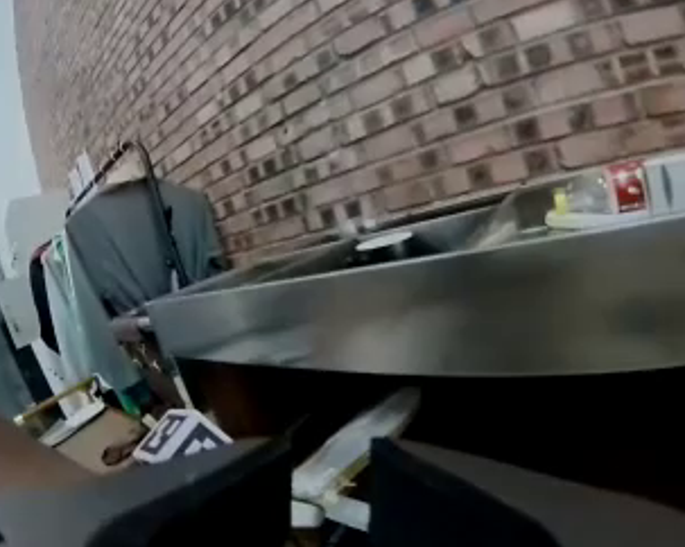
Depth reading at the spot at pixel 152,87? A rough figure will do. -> roughly 108 centimeters
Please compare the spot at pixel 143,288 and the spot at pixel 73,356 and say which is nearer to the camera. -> the spot at pixel 143,288
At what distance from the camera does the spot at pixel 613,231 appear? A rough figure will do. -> roughly 14 centimeters
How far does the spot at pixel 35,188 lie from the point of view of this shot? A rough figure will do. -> roughly 244 centimeters
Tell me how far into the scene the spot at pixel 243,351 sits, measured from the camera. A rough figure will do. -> roughly 32 centimeters
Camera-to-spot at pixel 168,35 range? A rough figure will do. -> roughly 95 centimeters
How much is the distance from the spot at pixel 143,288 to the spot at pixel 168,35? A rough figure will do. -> roughly 86 centimeters
